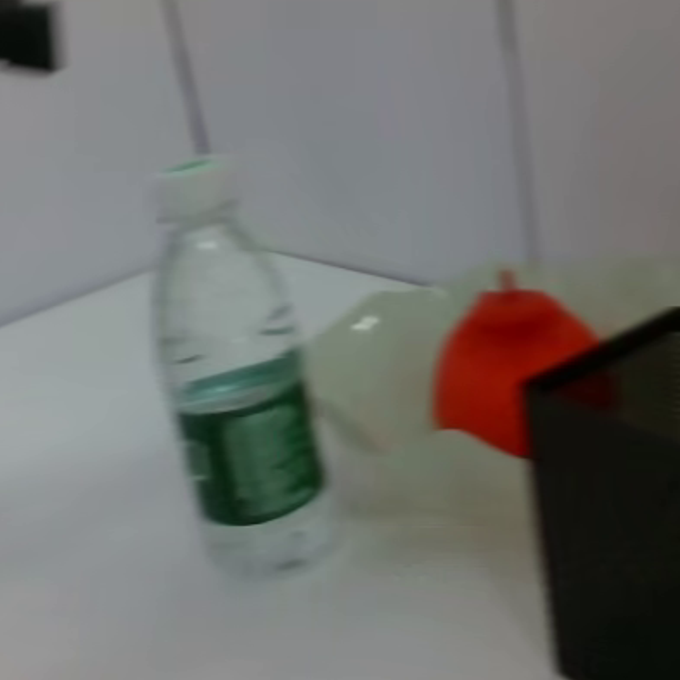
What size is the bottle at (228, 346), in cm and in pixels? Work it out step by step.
Real size ≈ 17.8 cm
Opposite edges: (184, 164), (284, 569)
Apparent size = sqrt((284 - 184)^2 + (569 - 164)^2) = 417 px
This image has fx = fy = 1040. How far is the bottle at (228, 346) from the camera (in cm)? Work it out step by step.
Distance = focal length * real size / apparent size = 1040 * 17.8 / 417 = 44.4 cm
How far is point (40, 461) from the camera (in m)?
0.624
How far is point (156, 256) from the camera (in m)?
0.971
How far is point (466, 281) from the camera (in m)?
0.587
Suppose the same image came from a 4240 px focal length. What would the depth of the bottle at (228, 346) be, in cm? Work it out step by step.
Distance = focal length * real size / apparent size = 4240 * 17.8 / 417 = 181.0 cm
